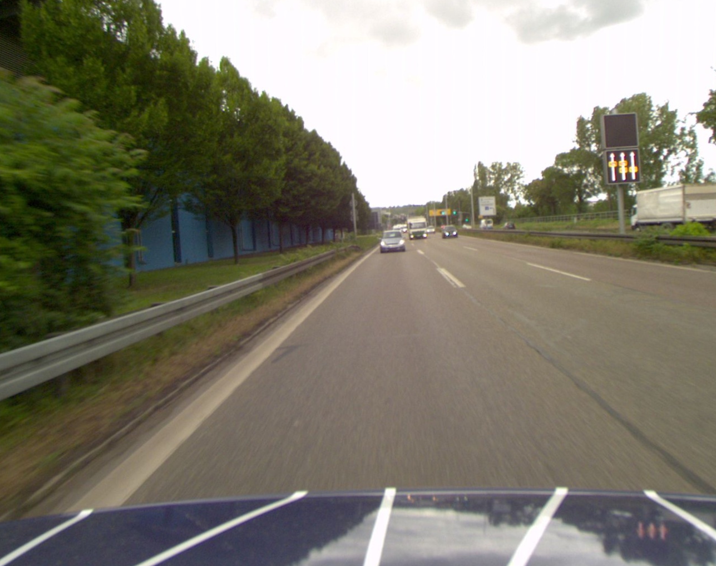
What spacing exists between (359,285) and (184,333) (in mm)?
8826

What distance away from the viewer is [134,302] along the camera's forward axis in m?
16.0

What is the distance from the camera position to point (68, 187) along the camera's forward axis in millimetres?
5100

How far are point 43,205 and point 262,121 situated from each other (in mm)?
26251

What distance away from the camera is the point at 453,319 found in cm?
957

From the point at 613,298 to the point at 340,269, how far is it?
431 inches

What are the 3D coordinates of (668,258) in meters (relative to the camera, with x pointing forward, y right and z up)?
(15.90, 10.24, 0.81)

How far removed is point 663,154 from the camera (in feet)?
185

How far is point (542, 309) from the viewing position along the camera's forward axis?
9908 mm

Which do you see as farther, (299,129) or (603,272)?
(299,129)

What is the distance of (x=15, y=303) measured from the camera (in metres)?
4.55

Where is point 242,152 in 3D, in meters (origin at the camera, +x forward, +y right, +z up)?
(28.90, -6.47, 7.48)

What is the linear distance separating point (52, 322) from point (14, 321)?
24.5 inches

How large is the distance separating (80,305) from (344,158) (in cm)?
6575

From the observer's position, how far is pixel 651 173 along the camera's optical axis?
57.7 meters

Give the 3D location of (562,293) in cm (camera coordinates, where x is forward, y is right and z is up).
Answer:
(1198, 498, -23)

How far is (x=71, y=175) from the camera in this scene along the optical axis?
4.76 metres

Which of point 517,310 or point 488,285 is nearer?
point 517,310

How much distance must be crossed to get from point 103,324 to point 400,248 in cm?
3164

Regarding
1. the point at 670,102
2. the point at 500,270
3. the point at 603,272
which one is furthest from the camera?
the point at 670,102

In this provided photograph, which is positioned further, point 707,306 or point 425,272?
point 425,272

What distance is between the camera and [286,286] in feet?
45.4

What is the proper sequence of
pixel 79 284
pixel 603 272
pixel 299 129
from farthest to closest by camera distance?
pixel 299 129 > pixel 603 272 > pixel 79 284
